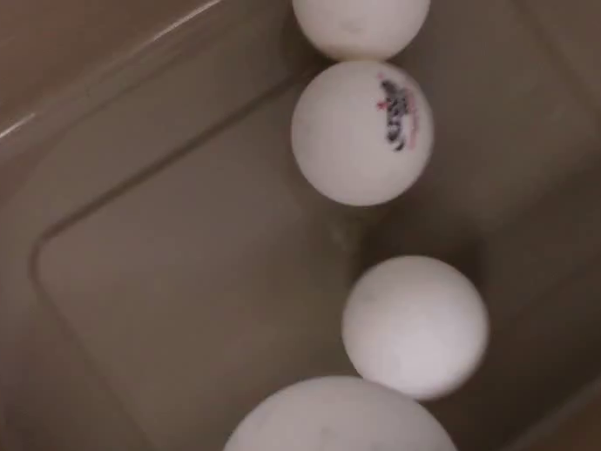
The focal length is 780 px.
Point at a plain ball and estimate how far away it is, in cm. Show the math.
Pixel: (415, 312)
Edges: (348, 297), (484, 353)
Apparent size = √((484 - 348)² + (353 - 297)²) = 147 px
True size ≈ 4.3 cm
Depth = focal length × true size / apparent size = 780 × 4.3 / 147 = 22.8 cm
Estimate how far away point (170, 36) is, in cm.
24.8
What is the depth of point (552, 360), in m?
0.257
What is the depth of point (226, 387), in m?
0.244
